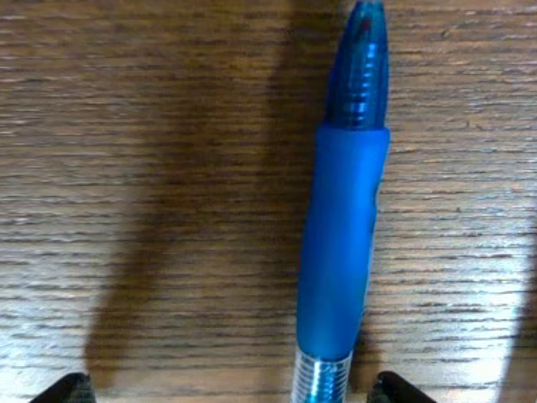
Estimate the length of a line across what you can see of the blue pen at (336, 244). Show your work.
Physical size ≈ 1.2 cm
Endpoints: (301, 240), (373, 250)
Size in the image = √((373 − 301)² + (250 − 240)²) = 73 px
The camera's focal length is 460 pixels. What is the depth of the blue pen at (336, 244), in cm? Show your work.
Distance from the camera = focal length × physical size / size in the image = 460 × 1.2 / 73 = 7.6 cm
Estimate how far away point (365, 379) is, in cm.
9.7
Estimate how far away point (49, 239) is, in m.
0.086
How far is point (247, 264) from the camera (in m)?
0.087
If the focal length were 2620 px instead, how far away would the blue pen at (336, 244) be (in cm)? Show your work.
Distance from the camera = focal length × physical size / size in the image = 2620 × 1.2 / 73 = 43.1 cm
